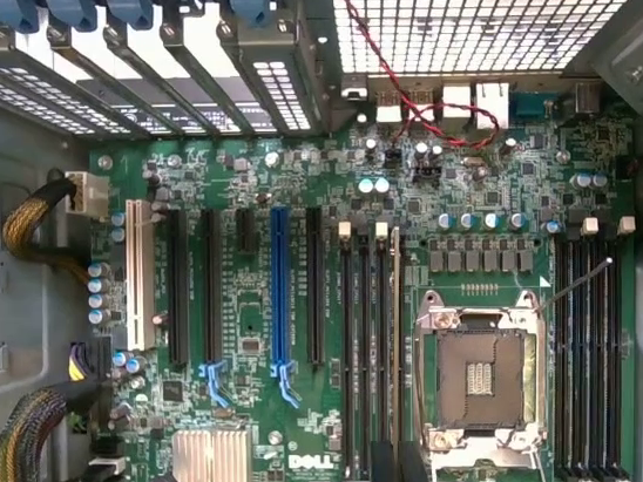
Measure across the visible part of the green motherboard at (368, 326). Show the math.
Real span ≈ 31.9 cm
Edges: (95, 331), (633, 322)
Apparent span = √((633 − 95)² + (331 − 322)²) = 538 px
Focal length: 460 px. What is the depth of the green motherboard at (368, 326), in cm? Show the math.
Depth = focal length × real span / apparent span = 460 × 31.9 / 538 = 27.3 cm
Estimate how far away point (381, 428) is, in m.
0.272
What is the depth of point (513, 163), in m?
0.271
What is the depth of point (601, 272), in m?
0.265
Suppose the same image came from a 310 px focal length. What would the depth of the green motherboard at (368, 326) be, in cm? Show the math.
Depth = focal length × real span / apparent span = 310 × 31.9 / 538 = 18.4 cm
